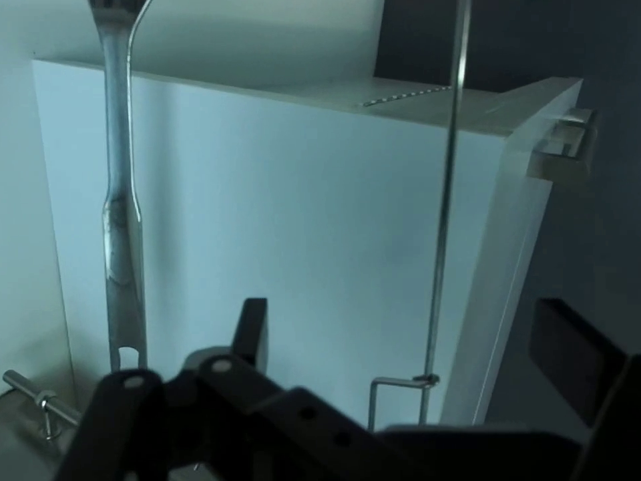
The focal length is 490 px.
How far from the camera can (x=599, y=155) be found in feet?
2.387

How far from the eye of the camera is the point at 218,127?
26.9cm

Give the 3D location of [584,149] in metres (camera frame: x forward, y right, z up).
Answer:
(0.389, 0.204, 0.071)

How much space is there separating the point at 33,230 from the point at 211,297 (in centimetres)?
15.0

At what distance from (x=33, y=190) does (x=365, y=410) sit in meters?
0.273

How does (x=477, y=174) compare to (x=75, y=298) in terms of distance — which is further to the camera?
(x=75, y=298)

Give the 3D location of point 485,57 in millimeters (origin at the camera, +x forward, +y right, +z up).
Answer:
(751, 247, 275)

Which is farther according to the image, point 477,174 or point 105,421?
point 477,174

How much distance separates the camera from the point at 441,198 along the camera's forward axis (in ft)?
0.739

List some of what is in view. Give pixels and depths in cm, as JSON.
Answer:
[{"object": "metal utensil", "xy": [444, 204], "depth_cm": 22.3}]

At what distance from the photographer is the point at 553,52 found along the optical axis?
2.333ft

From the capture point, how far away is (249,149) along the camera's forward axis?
26.5 centimetres

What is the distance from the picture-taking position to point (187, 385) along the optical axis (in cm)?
10.8

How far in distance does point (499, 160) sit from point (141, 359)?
20.7 centimetres

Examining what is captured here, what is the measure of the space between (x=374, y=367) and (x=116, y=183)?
166 mm

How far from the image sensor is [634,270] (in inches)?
29.66

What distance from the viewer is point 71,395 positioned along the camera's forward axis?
41.6cm

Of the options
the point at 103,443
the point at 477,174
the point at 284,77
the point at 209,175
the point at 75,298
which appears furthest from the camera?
the point at 284,77
